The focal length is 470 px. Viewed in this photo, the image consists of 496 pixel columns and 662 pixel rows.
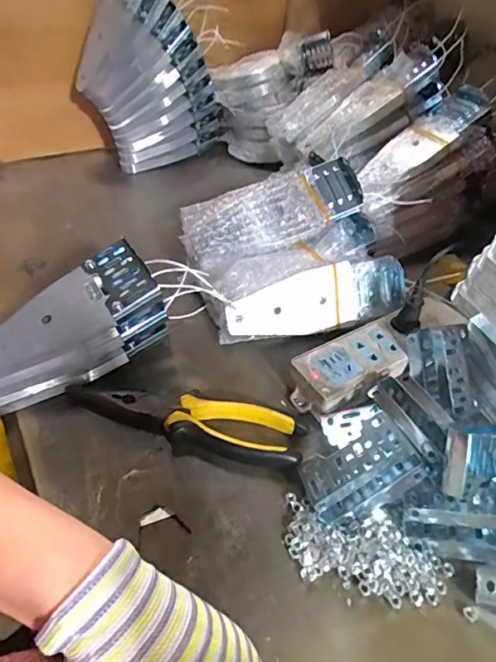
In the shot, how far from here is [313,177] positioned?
485mm

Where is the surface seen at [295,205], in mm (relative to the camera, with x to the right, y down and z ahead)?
(49, -128, 475)

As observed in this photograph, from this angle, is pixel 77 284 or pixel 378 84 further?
pixel 378 84

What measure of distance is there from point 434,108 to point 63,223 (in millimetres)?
472

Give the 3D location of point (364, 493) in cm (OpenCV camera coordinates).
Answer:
(8.0, 11.1, 32.0)

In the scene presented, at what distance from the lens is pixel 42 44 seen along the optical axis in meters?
0.569

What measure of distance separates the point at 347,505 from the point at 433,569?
0.216 ft

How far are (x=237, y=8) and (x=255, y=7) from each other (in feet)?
0.119

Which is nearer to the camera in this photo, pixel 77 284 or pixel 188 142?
pixel 77 284

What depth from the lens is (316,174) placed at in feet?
1.590

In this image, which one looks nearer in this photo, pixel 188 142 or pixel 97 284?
pixel 97 284

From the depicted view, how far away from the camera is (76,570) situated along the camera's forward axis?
203 mm

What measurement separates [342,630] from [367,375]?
185 millimetres

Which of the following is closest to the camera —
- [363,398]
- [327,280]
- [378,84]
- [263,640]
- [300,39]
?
[263,640]

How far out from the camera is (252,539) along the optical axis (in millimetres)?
315

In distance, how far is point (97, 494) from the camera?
33.4 centimetres

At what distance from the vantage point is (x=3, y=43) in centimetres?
54.4

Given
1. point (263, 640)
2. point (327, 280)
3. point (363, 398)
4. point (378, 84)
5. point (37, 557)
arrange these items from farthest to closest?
point (378, 84)
point (327, 280)
point (363, 398)
point (263, 640)
point (37, 557)

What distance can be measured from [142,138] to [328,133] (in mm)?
274

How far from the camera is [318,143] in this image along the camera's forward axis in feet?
1.860

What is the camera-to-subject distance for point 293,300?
445mm

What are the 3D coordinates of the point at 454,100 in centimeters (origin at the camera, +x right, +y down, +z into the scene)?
(24.4, -27.3, 55.3)

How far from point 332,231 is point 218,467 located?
263 mm
